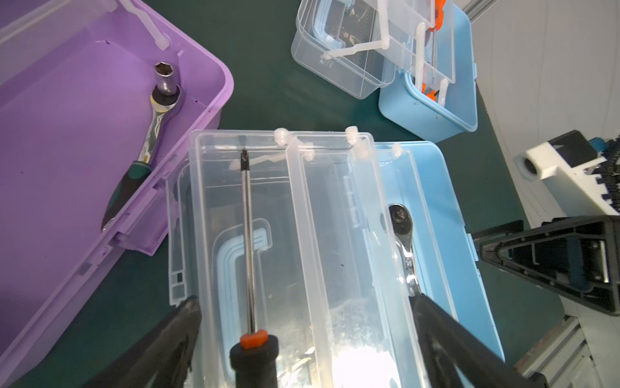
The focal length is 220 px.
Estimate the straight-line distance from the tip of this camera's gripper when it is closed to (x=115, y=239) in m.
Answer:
0.14

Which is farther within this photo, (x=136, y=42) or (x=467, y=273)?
(x=467, y=273)

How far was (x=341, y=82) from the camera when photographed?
13.01 inches

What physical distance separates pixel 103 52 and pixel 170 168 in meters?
0.17

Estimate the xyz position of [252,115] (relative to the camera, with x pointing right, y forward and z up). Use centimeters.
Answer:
(-6.9, 26.9, 8.6)

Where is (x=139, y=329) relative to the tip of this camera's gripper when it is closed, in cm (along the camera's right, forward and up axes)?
(-14.3, 8.7, -6.0)

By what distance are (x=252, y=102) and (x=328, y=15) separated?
219 millimetres

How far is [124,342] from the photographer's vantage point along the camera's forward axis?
177 millimetres

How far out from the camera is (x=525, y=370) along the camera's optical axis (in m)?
0.36

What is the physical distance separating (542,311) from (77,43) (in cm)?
79.0

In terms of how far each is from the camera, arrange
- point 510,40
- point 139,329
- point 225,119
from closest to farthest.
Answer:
point 139,329
point 225,119
point 510,40

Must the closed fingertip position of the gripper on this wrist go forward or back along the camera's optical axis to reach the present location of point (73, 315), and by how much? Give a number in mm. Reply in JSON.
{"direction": "forward", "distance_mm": 72}

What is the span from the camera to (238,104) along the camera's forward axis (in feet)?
0.87

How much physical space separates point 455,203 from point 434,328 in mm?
244

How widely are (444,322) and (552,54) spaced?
0.68m

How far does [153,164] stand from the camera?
0.21 meters

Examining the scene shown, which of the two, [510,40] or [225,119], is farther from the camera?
[510,40]

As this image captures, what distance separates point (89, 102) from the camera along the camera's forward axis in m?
0.20

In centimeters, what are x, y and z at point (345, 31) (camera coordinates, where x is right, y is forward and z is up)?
(6.4, 37.1, 25.4)

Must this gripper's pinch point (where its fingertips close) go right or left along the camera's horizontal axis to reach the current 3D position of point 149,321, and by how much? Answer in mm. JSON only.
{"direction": "left", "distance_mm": 137}

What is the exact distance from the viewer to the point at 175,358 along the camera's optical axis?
0.266 ft

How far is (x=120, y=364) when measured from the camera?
2.40 inches

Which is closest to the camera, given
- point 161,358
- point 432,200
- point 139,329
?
point 161,358

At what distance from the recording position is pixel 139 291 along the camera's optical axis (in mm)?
188

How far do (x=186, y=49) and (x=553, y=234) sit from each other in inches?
13.56

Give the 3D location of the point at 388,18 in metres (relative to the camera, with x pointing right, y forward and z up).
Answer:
(0.093, 0.250, 0.185)

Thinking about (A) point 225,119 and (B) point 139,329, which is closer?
(B) point 139,329
